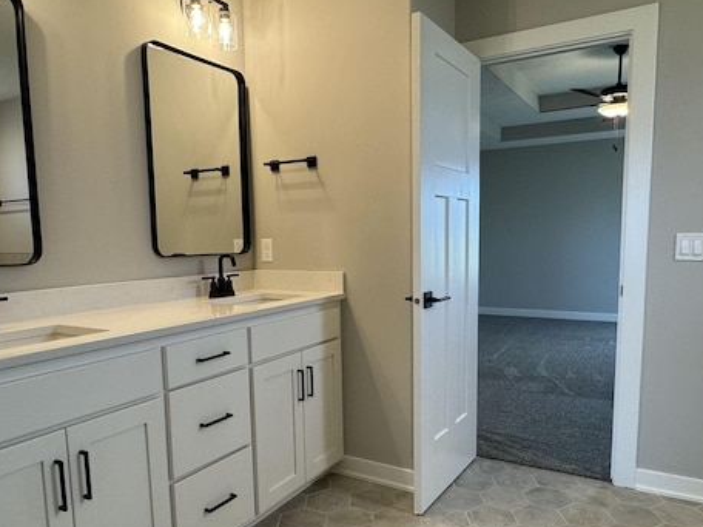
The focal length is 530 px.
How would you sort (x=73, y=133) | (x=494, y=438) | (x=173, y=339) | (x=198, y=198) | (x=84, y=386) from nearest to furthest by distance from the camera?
1. (x=84, y=386)
2. (x=173, y=339)
3. (x=73, y=133)
4. (x=198, y=198)
5. (x=494, y=438)

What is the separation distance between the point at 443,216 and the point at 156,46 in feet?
4.63

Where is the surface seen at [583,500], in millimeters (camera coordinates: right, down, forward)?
(1038, 1059, 2286)

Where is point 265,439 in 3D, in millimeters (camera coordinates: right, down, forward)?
(-341, 706, 2068)

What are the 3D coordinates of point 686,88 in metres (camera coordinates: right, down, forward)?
(1.40, -0.72, 2.25)

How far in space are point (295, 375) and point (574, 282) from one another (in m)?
5.82

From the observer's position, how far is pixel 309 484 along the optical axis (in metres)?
2.39

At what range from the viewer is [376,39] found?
2.43m

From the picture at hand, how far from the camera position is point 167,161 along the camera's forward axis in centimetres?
236

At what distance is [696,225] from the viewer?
7.38 ft

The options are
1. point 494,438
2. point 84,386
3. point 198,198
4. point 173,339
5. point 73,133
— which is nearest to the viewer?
point 84,386

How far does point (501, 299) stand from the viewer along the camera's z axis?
764cm

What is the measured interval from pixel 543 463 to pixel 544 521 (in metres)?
0.57

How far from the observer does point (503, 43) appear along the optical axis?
2.63m

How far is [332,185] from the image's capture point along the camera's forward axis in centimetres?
258

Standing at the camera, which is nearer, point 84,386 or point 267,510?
point 84,386

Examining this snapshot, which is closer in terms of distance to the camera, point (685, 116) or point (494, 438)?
point (685, 116)

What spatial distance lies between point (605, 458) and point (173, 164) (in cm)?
258

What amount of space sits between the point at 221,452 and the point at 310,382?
58 cm

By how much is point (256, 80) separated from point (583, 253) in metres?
5.61

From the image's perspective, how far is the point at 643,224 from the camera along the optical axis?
2.34 metres

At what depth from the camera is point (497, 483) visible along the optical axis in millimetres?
2471

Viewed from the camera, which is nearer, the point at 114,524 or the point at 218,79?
the point at 114,524
